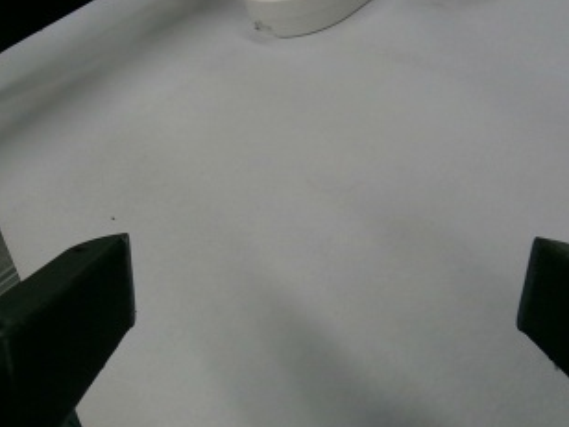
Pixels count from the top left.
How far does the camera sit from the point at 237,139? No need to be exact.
Approx. 0.25 meters.
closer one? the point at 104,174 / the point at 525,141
The point at 525,141.
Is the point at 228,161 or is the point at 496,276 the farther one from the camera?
The point at 228,161.
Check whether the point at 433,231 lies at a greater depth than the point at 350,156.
Nope.
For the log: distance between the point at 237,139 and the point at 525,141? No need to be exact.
Approx. 0.16 meters.
